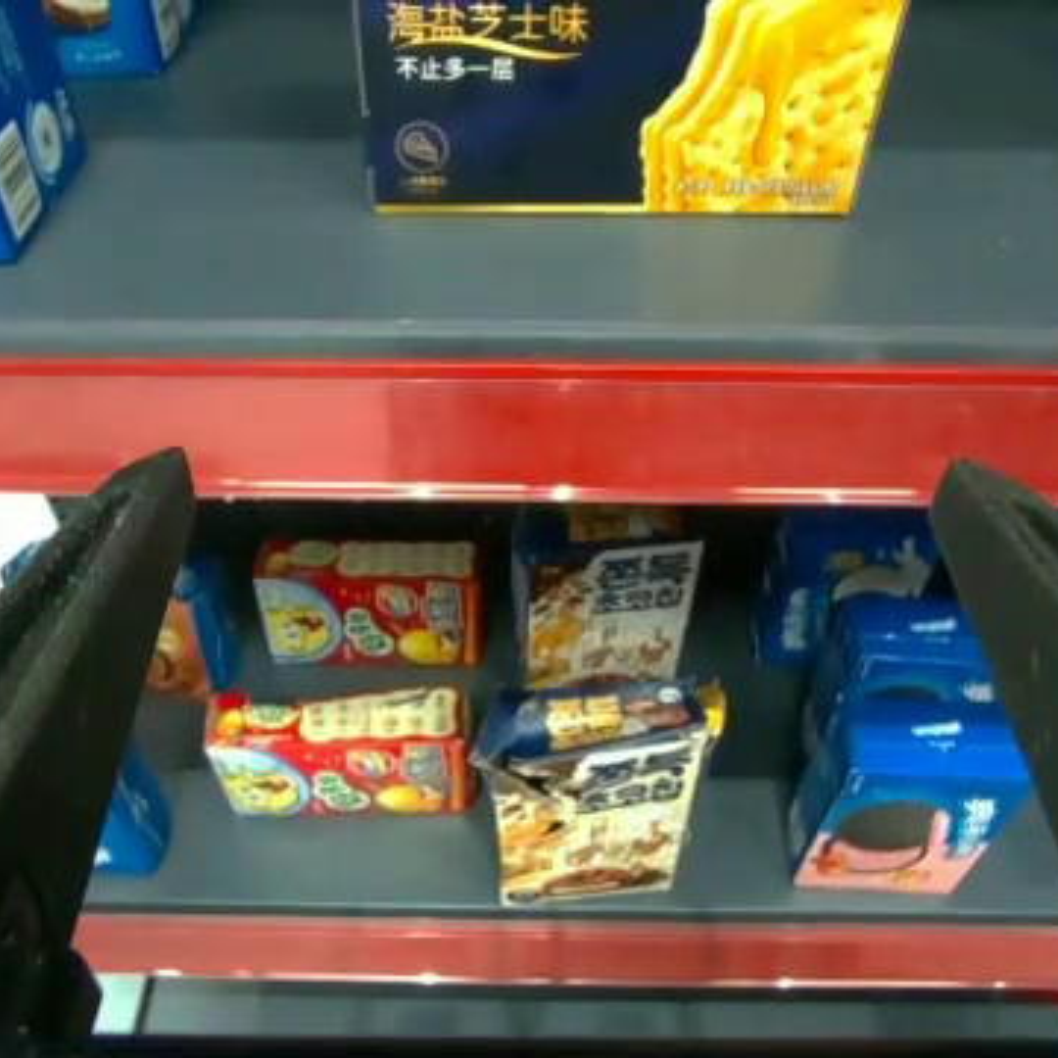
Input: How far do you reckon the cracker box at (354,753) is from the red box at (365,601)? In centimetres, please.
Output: My estimate is 10.7 centimetres.
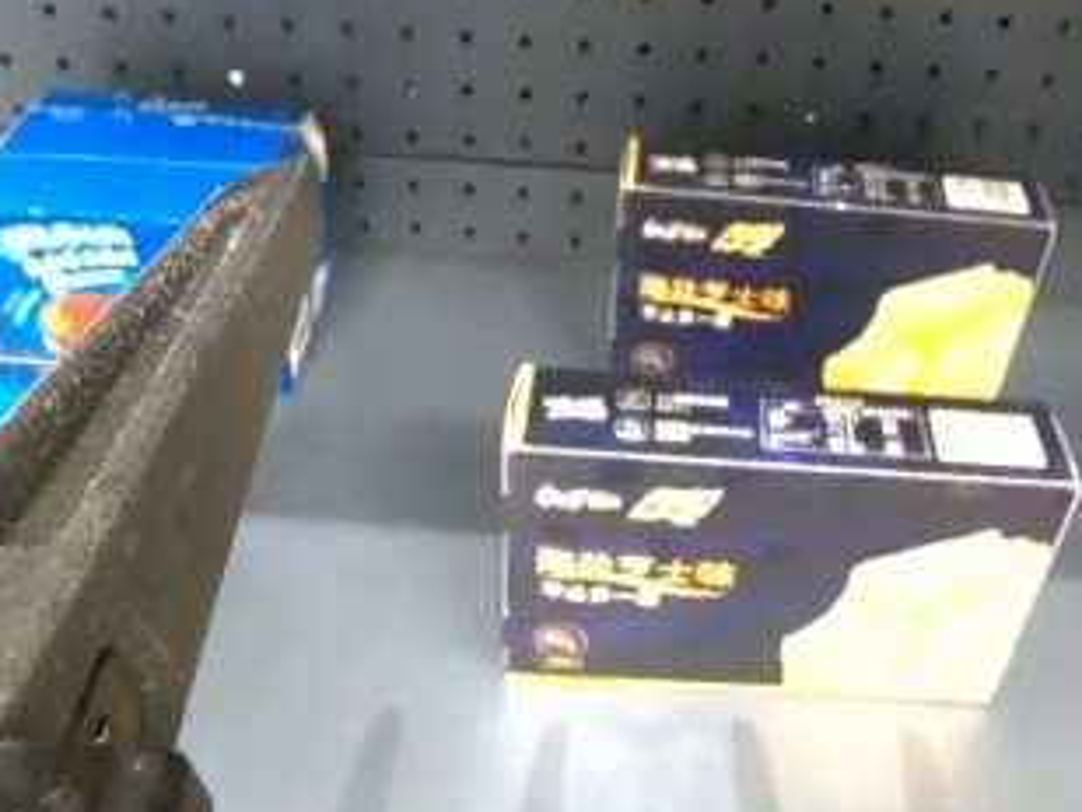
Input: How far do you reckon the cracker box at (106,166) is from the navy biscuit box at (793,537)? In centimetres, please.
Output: My estimate is 29.8 centimetres.
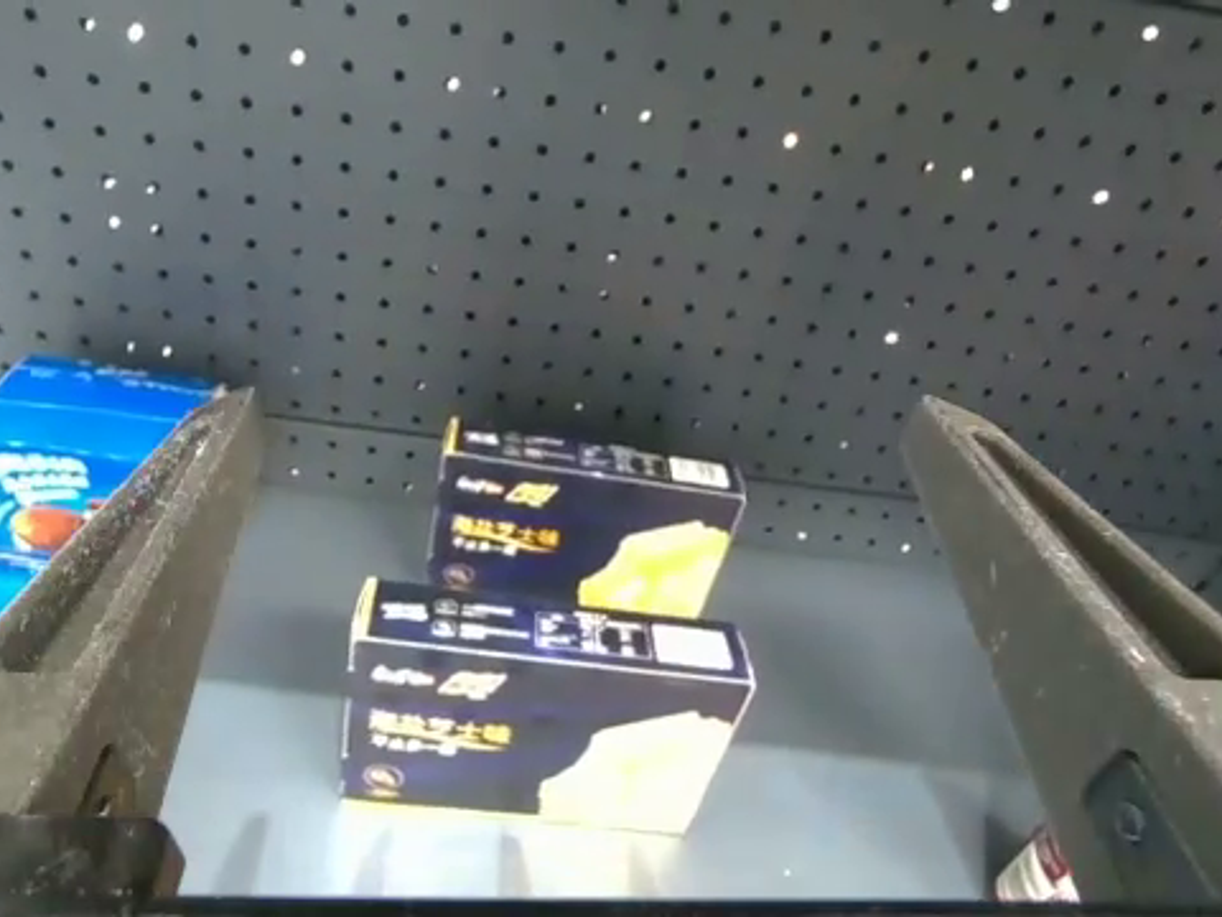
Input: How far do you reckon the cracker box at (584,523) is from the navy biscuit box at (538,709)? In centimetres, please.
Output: My estimate is 15.0 centimetres.
